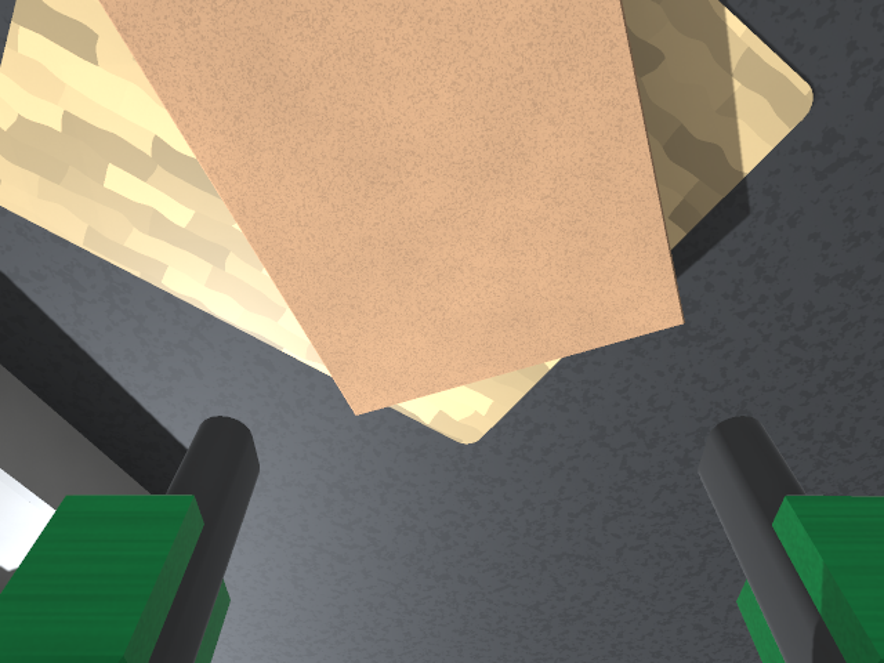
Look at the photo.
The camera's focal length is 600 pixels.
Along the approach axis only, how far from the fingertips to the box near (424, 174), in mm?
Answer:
112 mm
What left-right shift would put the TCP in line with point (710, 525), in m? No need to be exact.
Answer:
Right 0.15 m
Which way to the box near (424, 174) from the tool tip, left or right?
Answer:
Left
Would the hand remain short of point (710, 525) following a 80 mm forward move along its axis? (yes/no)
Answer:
Yes
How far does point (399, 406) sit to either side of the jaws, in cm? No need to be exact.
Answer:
Left 3 cm
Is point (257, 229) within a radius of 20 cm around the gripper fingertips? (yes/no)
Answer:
Yes
